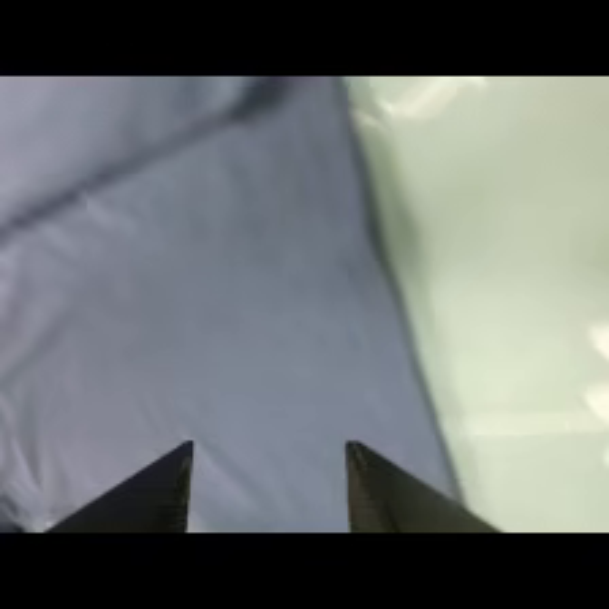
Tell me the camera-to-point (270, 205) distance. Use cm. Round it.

25

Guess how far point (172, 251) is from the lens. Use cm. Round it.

29

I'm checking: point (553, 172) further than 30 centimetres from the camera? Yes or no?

no

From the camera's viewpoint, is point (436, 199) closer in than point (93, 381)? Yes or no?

yes

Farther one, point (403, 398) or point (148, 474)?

point (403, 398)

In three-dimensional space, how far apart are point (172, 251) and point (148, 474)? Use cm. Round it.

15

